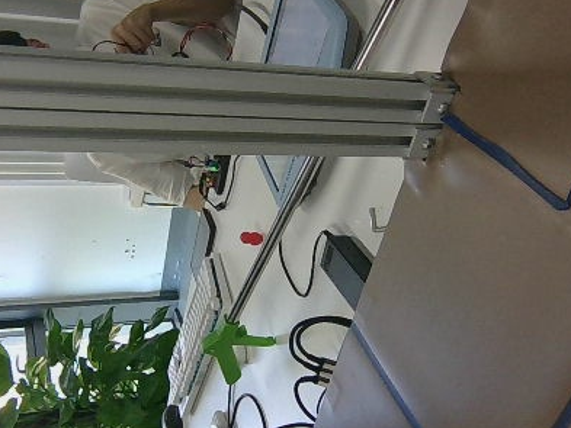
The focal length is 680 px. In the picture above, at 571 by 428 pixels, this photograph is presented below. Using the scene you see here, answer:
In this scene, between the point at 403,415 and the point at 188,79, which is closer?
the point at 188,79

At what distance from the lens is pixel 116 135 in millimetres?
446

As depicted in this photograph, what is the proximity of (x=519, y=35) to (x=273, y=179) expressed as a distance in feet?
1.783

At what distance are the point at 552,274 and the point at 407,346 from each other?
17.9 centimetres

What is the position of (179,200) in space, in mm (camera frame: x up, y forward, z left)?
(31, 1567, 248)

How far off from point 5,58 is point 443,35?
1.400 feet

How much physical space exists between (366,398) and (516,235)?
0.259 metres

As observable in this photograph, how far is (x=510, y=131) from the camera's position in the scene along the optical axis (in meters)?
0.482

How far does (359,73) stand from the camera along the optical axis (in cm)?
50.9

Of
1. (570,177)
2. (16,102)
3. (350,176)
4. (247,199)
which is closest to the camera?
(16,102)

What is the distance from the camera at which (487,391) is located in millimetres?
509

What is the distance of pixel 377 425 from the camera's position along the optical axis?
25.43 inches

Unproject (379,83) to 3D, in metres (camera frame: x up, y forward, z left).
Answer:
(0.096, 0.504, -0.069)

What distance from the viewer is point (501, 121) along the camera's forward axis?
0.489m

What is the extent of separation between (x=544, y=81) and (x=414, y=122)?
102 mm

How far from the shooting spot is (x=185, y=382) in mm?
1440

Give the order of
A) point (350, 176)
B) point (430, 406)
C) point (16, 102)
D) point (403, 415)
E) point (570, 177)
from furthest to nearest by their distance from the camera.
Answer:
point (350, 176)
point (403, 415)
point (430, 406)
point (570, 177)
point (16, 102)

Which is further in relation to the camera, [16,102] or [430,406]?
[430,406]

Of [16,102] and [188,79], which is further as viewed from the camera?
[188,79]

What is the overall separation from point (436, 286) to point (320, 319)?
23.5 cm

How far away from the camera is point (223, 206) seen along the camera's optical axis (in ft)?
4.117

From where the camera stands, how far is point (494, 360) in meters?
0.500

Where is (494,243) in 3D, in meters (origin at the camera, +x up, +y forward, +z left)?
(-0.021, 0.499, -0.151)
